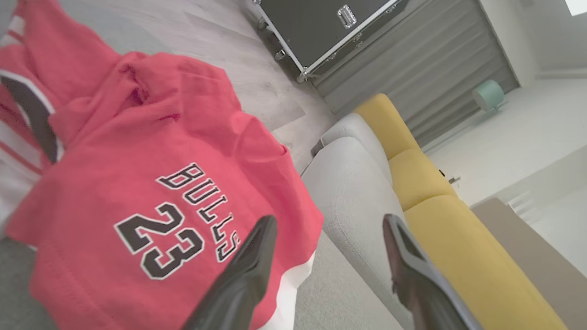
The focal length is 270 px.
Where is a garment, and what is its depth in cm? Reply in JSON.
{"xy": [138, 200], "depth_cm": 13.8}
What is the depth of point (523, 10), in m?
2.808
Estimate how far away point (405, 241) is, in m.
0.089
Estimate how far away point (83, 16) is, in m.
0.256
